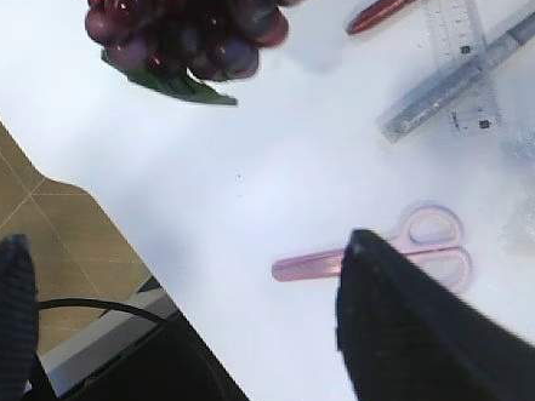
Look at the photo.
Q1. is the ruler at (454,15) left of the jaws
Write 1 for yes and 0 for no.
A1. 0

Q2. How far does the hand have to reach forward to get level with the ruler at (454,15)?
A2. roughly 28.4 cm

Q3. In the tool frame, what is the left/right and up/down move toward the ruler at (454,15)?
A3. right 18.3 cm, down 2.5 cm

